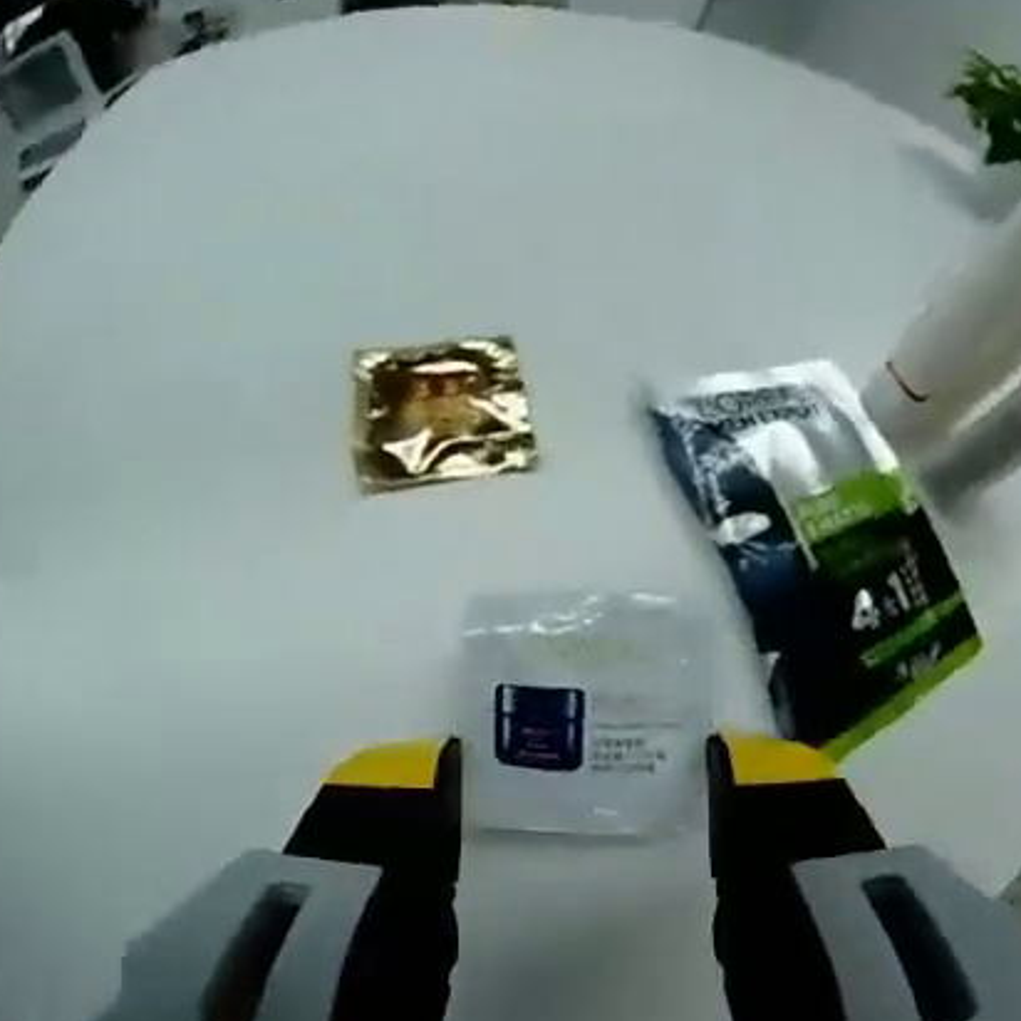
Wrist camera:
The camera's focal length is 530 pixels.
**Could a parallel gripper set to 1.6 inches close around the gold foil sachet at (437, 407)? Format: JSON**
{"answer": false}

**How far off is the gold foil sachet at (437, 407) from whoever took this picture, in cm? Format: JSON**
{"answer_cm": 18.4}

